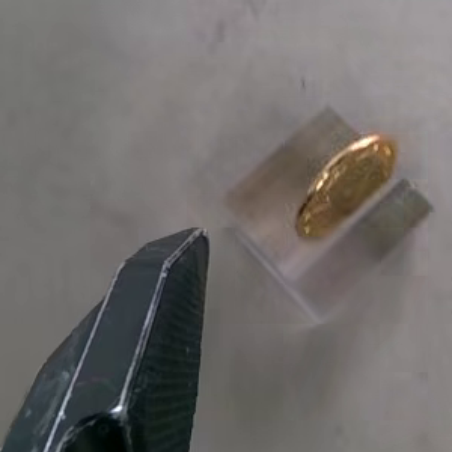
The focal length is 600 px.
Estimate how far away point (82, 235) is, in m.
0.12
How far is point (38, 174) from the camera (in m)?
0.13
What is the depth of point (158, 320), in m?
0.07
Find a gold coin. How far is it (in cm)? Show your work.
Pixel: (351, 177)
Endpoints: (297, 227), (391, 139)
Span in the image = sqrt((391 - 297)^2 + (227 - 139)^2) = 129 px
Physical span ≈ 2.7 cm
Depth = focal length * physical span / span in the image = 600 * 2.7 / 129 = 12.6 cm
